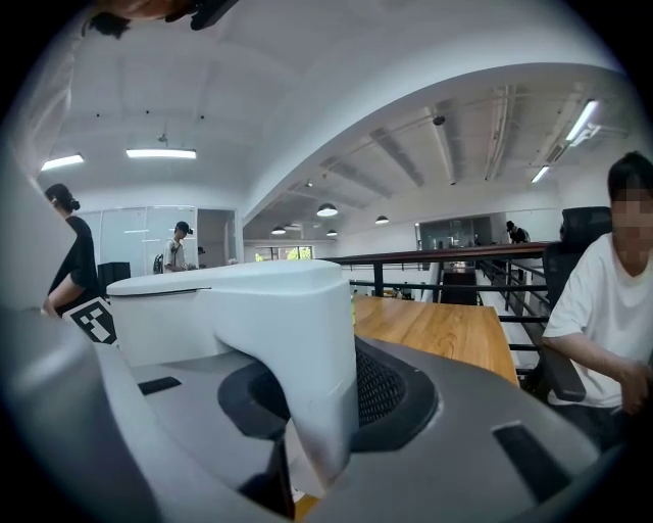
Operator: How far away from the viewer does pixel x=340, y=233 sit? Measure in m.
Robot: 6.93
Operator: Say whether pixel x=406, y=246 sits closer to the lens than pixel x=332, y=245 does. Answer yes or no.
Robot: Yes.
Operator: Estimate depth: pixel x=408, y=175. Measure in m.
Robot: 4.21
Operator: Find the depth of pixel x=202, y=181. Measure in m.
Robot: 2.65
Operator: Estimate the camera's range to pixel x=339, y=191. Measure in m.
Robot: 5.19
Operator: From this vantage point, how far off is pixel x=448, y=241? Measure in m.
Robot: 4.70
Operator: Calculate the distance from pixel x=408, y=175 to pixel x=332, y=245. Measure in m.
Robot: 3.97
